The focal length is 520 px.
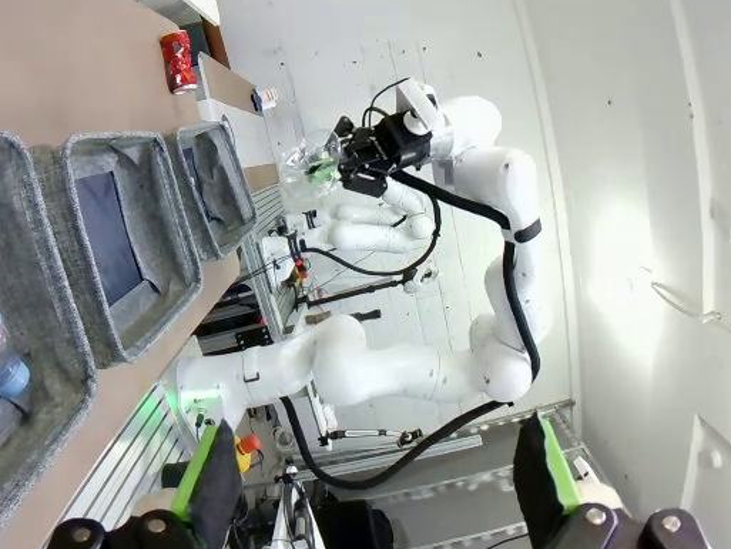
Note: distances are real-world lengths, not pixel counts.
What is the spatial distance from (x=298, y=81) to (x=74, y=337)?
135.64 inches

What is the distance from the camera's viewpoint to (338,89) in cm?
350.4

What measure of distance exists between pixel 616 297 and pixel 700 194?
1.131 metres

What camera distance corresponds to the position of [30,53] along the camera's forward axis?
0.456 m

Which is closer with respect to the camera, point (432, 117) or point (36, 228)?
point (36, 228)

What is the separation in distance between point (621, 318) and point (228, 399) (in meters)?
2.741

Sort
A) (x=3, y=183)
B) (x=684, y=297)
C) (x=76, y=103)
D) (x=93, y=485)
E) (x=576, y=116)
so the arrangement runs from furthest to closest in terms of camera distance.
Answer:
(x=576, y=116)
(x=684, y=297)
(x=93, y=485)
(x=76, y=103)
(x=3, y=183)

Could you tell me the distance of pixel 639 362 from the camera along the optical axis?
2.829m

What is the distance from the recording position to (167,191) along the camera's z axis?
66.0 cm

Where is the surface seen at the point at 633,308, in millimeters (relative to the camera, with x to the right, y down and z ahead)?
(1609, 190, 2820)

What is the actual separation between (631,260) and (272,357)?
2.499m

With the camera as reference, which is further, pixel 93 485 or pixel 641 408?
pixel 641 408

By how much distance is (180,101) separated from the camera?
3.174 feet

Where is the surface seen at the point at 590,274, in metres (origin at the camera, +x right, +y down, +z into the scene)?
(1.552, -0.011, 3.342)

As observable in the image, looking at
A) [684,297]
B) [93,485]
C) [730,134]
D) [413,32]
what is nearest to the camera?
[93,485]

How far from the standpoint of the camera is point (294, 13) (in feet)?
10.985

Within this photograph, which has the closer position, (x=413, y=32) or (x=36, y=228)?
(x=36, y=228)

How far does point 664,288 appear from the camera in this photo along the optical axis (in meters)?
2.462

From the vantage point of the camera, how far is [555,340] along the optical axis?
12.565ft

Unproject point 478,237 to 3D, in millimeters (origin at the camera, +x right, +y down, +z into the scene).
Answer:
(807, -268, 3644)

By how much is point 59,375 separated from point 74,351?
0.029m

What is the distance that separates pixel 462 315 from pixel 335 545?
195.1cm

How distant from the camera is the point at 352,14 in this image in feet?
11.023
